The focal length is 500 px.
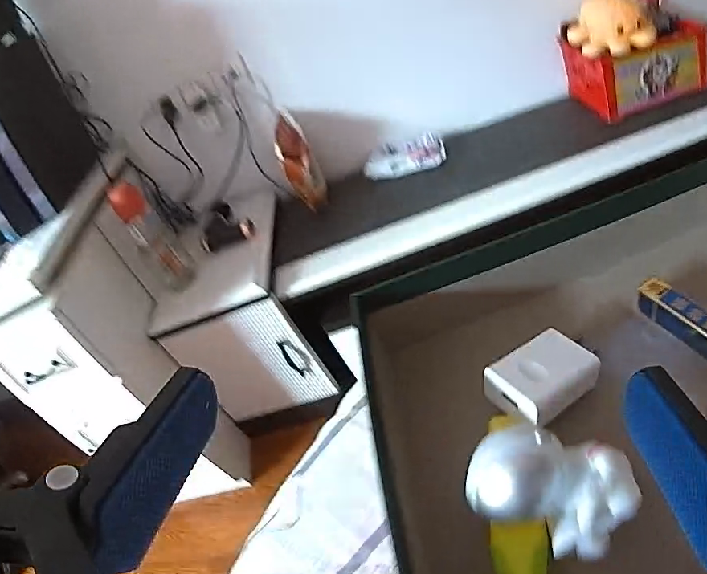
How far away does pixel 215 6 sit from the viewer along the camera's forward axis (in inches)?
37.21

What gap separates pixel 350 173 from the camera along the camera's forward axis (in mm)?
1220

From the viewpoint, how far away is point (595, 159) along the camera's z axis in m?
0.893

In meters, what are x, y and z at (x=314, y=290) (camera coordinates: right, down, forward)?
(-0.076, 0.007, 0.970)

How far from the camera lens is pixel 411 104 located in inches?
44.54

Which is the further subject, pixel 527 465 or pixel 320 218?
pixel 320 218

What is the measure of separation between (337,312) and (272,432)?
424 millimetres

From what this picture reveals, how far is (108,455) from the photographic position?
0.080 m

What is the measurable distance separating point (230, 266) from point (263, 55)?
48.0cm

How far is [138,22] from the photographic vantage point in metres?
0.943

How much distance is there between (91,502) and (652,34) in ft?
3.855

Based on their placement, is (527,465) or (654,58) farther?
(654,58)

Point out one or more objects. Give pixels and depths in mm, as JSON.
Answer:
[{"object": "white figurine", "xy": [541, 483], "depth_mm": 177}, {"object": "white charger plug", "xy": [541, 372], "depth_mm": 238}, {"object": "green-rimmed tray", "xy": [381, 423], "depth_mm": 237}]

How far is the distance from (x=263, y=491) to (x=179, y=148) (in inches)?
33.67

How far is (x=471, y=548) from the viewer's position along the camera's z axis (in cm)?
21.1

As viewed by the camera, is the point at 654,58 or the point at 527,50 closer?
the point at 654,58

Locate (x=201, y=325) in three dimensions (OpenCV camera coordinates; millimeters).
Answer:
(-316, 84, 994)

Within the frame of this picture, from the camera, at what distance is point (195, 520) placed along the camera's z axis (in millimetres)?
1131
